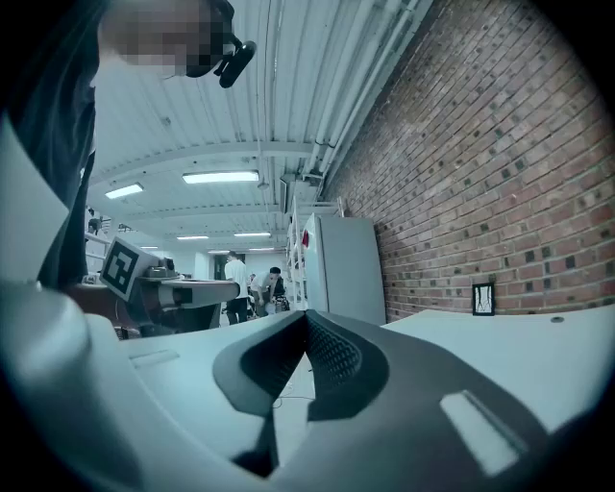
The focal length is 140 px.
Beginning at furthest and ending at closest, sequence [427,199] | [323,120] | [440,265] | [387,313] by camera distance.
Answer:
[323,120] > [387,313] > [427,199] > [440,265]

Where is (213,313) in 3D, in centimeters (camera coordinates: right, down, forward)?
(-12.8, 10.1, 16.7)

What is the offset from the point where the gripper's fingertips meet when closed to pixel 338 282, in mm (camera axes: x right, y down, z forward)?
(243, 261, 924)

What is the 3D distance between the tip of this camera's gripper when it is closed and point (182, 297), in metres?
0.14

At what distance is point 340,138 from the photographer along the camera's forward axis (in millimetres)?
1419

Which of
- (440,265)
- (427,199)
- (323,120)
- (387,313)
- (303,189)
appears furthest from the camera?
(303,189)

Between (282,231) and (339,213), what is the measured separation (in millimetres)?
2396

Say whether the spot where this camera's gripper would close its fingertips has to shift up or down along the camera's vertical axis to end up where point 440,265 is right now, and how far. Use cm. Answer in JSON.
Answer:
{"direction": "down", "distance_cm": 9.5}

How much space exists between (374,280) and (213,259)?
414.9 centimetres

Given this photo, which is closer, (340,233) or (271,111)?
(340,233)

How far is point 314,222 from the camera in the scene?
3.642 ft

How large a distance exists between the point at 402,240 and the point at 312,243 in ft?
2.27

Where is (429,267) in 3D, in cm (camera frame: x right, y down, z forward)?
(76.5, 17.0, 73.9)

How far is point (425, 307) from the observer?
2.435ft

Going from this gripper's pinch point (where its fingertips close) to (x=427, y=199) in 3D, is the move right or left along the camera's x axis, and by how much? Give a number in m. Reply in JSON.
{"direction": "right", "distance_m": 0.755}

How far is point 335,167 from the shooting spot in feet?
6.77

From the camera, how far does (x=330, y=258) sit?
106.6 centimetres

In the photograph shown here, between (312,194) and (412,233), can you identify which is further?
(312,194)

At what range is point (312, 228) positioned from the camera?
3.783 ft

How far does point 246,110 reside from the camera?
130.9 centimetres

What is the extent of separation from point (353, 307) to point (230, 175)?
2210 mm

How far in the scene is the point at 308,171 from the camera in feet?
6.87

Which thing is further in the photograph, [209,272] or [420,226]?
[209,272]

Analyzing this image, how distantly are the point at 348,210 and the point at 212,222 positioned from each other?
11.746 ft

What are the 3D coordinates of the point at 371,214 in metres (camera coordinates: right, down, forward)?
(0.632, -0.252, 1.333)

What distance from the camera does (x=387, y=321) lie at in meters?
1.09

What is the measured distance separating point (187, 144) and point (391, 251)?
9.469 ft
